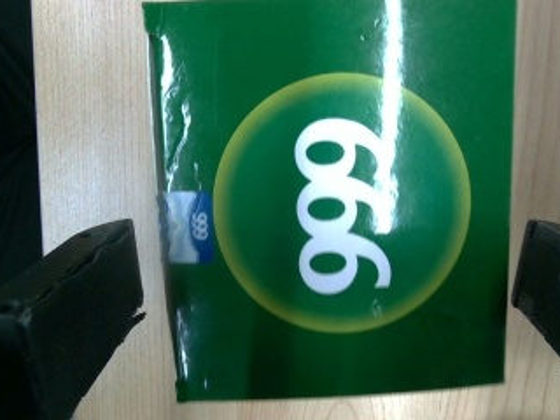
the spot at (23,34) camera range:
0.266 m
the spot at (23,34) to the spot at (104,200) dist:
0.190 m
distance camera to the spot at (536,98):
0.149 m
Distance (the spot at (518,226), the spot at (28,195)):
0.307 m
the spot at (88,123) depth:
0.154 m
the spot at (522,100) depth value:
0.149 m
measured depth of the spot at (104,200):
0.158 m
